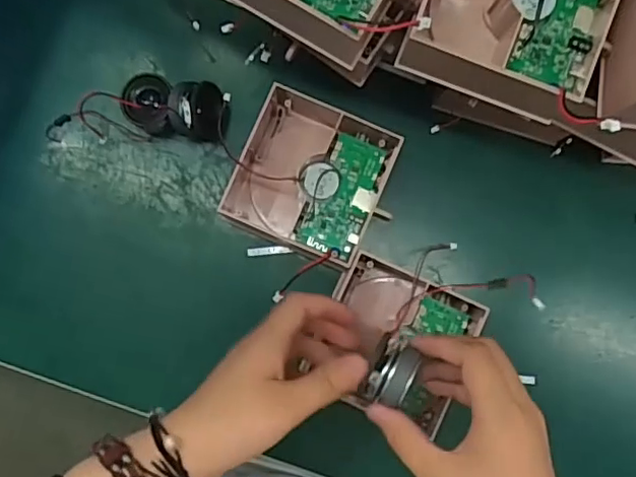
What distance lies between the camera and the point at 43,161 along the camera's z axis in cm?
46.5

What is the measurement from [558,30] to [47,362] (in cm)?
41.3

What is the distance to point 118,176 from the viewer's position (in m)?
0.461

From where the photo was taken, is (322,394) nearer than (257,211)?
Yes

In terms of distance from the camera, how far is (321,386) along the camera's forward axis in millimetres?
318

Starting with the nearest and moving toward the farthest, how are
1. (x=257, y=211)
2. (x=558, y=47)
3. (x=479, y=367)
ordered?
1. (x=479, y=367)
2. (x=558, y=47)
3. (x=257, y=211)

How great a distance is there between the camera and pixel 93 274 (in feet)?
1.525

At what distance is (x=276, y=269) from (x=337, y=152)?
10.1cm

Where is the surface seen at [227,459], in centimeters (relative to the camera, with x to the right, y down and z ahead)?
(-4.5, 11.0, 30.2)

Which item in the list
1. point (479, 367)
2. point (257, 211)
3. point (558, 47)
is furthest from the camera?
point (257, 211)

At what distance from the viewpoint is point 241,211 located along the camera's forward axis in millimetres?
443

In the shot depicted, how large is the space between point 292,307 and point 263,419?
6.7 cm

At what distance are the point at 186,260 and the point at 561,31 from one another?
30.0 centimetres

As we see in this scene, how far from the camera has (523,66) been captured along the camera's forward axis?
339 millimetres

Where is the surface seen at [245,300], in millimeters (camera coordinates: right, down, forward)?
(-56, 48, 468)

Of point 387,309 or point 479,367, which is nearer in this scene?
point 479,367

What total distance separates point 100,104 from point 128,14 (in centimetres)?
7.1

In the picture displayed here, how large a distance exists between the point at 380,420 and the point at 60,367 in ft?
0.865

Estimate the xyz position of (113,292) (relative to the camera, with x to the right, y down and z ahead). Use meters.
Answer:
(-0.157, 0.042, 0.464)

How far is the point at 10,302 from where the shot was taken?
458 millimetres

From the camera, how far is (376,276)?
458 millimetres

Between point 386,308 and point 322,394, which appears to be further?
point 386,308

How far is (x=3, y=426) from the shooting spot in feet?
3.384
